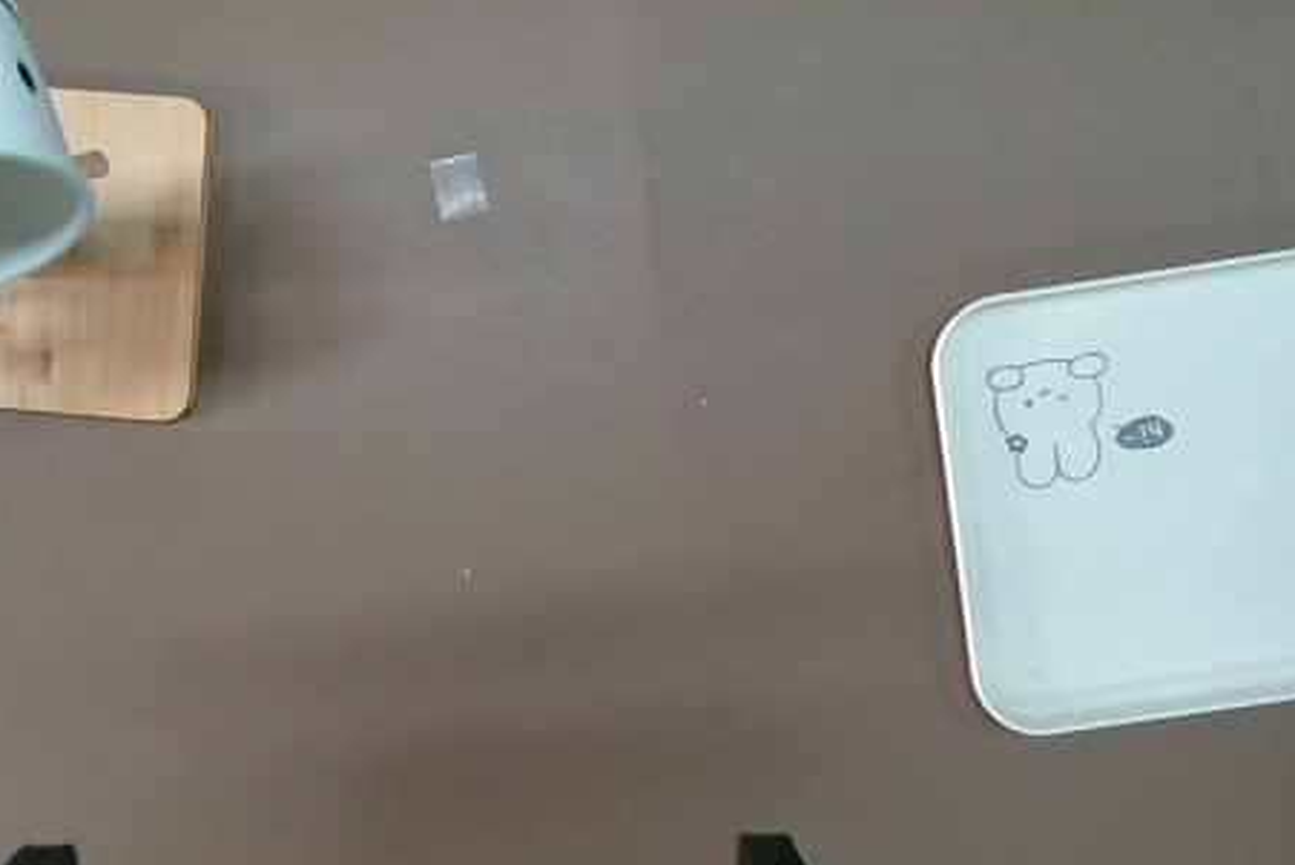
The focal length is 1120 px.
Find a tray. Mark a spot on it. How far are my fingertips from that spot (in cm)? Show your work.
Where the fingertips would meet: at (415, 864), depth ≈ 16.4 cm
Tray: at (1170, 443), depth ≈ 54.8 cm
Forward = object depth − fingertip depth = 54.8 − 16.4 = 38.4 cm
Right of the fingertips ≈ 35.0 cm
Down from the fingertips ≈ -6.2 cm
Distance = √(forward² + right² + down²) = √(38.4² + 35.0² + (-6.2)²) = 52.3 cm
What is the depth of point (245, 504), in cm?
56.4
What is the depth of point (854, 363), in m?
0.551
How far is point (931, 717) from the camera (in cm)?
56.0
